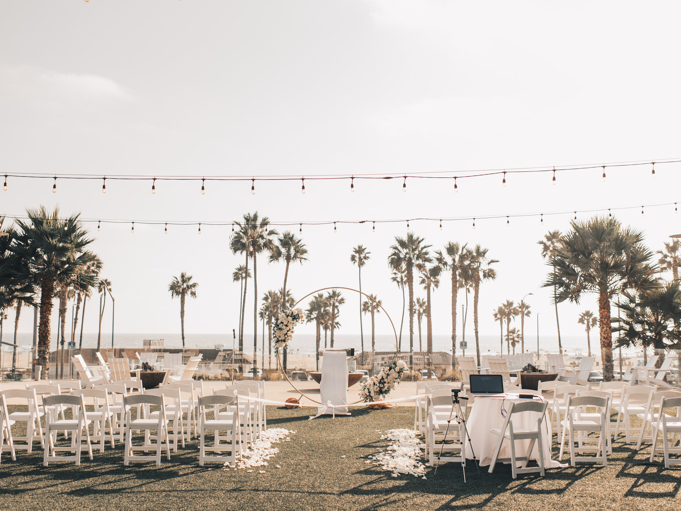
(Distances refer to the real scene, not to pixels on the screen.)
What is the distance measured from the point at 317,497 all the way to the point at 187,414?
440 centimetres

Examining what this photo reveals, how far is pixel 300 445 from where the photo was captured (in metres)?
7.98

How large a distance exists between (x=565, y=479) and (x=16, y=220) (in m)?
19.0

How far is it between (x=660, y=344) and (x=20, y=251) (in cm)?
2198

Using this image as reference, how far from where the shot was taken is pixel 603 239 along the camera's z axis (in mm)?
17791

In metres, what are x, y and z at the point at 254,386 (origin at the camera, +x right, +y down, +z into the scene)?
(-1.47, 2.23, 8.92)

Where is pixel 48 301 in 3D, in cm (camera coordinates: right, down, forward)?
(-1068, 167, 1908)

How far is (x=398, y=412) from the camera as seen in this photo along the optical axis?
11914mm

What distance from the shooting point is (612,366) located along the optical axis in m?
17.1

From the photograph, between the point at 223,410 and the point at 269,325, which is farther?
the point at 269,325

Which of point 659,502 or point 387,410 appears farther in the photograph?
point 387,410

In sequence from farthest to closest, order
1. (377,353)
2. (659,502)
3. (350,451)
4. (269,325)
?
(269,325) > (377,353) > (350,451) > (659,502)

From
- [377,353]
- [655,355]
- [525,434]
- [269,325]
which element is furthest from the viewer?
[269,325]

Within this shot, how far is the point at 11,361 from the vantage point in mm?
17436

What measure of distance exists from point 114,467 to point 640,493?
594 cm

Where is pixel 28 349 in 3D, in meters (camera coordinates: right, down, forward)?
(-10.62, 3.21, 17.71)

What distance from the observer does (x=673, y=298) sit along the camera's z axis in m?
17.0

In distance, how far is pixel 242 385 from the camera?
8.90 meters

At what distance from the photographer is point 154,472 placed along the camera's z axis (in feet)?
20.2

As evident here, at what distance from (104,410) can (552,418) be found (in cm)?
868

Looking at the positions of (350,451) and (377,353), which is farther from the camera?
(377,353)

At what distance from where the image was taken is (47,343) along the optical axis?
19.2 meters

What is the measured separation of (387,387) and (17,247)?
566 inches
